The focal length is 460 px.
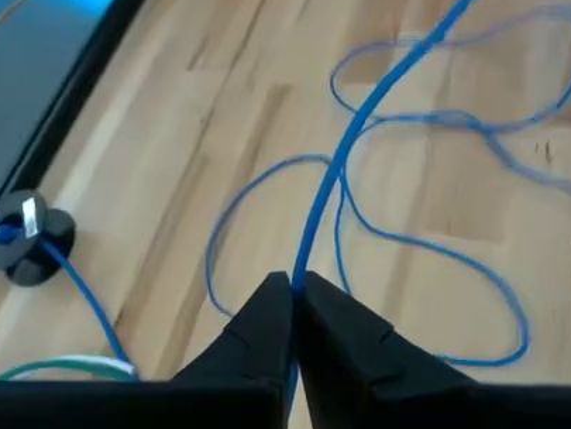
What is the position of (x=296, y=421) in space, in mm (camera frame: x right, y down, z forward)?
(6, 109, 240)

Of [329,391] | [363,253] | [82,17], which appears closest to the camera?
[329,391]

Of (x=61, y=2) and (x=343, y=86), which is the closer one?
(x=343, y=86)

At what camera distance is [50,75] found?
1.962 metres

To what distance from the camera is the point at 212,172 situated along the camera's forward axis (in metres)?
0.337

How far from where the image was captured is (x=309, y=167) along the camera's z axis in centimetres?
31.5

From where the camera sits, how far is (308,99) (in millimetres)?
345

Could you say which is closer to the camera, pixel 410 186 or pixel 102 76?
pixel 410 186

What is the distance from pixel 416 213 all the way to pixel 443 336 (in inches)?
2.88

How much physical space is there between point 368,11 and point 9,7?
2786 millimetres

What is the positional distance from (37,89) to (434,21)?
2.041 metres

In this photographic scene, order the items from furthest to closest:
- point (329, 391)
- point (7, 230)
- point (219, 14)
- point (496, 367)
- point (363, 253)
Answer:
point (219, 14) → point (7, 230) → point (363, 253) → point (496, 367) → point (329, 391)

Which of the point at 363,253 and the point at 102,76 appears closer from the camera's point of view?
the point at 363,253

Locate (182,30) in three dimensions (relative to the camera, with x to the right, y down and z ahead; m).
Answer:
(-0.099, -0.177, 0.432)

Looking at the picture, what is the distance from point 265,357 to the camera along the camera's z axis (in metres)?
0.065

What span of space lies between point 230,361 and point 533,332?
21.5 cm

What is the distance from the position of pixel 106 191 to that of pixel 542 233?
301 mm

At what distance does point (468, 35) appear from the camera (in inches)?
13.09

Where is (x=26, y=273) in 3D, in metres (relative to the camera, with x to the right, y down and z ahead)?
(-0.196, 0.044, 0.326)

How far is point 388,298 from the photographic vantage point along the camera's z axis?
10.18 inches

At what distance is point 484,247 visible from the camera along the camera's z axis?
0.848 feet

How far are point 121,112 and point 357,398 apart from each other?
1.279 ft

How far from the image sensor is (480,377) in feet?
0.749
